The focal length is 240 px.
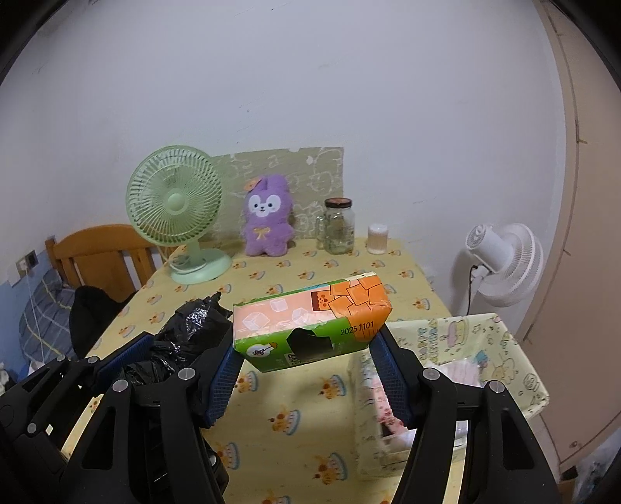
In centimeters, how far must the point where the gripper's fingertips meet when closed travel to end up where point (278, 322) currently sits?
3.7

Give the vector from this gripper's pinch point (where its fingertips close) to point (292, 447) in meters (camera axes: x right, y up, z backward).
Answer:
(-0.019, -0.167, -0.081)

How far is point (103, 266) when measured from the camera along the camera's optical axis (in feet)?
2.445

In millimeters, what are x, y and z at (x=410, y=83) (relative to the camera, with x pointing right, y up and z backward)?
(300, 536, -503)

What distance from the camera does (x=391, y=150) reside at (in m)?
0.609

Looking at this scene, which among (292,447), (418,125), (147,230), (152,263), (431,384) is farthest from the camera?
(152,263)

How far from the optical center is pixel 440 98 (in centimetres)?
51.5

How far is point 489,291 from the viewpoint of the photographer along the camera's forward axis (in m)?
0.592

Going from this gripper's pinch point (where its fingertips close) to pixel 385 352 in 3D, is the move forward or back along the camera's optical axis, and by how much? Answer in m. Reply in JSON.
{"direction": "back", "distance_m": 0.038}

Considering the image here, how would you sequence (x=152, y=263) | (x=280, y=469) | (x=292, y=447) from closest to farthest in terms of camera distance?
(x=280, y=469) → (x=292, y=447) → (x=152, y=263)

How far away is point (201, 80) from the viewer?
0.494 m

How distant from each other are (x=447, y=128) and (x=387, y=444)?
0.796 m

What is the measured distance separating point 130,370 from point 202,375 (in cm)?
5.6

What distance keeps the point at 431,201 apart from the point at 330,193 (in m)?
0.331

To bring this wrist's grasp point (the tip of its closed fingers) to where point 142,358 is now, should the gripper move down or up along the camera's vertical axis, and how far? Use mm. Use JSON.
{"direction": "down", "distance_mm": 18}

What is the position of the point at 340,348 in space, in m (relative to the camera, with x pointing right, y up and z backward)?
(0.015, -0.039, -0.107)

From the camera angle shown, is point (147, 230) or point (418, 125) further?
point (418, 125)

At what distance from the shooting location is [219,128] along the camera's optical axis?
1.890 feet

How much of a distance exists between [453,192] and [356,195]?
1.102ft

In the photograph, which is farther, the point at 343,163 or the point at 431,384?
the point at 343,163

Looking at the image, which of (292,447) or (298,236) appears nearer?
(292,447)

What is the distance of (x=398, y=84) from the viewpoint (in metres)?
0.509

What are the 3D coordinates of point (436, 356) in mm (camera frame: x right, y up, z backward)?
(165, -117, -263)

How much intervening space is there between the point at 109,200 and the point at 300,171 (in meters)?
0.728

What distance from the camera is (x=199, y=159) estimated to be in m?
0.406

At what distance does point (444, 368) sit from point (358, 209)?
1.770ft

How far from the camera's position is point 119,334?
0.358 meters
